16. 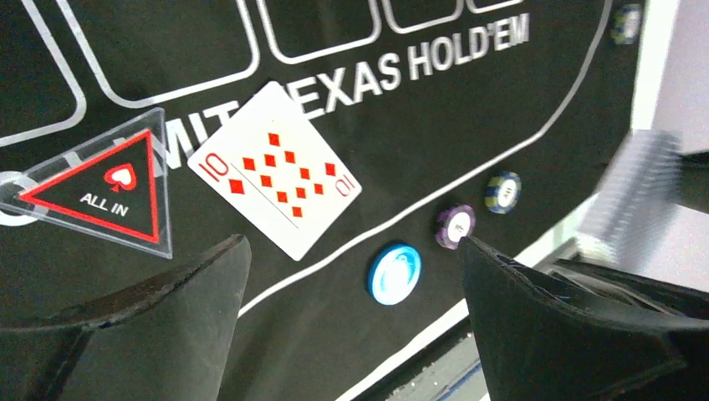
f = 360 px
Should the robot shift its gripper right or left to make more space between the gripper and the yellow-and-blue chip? Left
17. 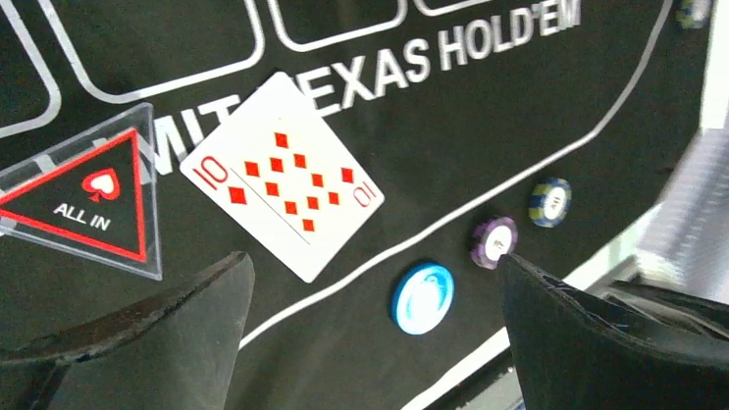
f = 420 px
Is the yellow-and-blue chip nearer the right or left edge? Right
